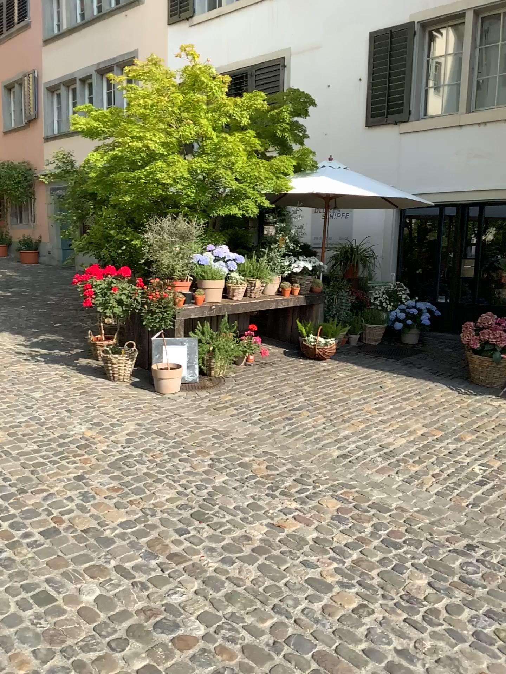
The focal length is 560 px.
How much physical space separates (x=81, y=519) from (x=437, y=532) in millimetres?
1851

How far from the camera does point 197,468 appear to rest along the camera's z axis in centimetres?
355

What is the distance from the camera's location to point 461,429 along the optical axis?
4750mm

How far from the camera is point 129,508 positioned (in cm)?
297

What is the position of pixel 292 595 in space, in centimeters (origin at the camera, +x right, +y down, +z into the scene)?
(16, 109, 235)

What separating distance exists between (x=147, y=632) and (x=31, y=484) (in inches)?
56.1

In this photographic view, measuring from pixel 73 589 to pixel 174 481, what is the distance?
42.6 inches

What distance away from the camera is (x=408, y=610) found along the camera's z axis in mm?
2301

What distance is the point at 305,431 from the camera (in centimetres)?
442

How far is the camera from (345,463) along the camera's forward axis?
3818 mm

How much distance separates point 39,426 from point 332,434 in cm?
220

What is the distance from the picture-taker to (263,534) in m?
2.81

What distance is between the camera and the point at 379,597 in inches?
93.3

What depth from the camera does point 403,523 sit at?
3.02 m

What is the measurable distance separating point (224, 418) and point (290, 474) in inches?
44.4

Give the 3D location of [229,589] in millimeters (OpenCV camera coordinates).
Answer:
(-104, 1071, 2357)

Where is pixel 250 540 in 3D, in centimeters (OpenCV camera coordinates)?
(-2, 101, 276)
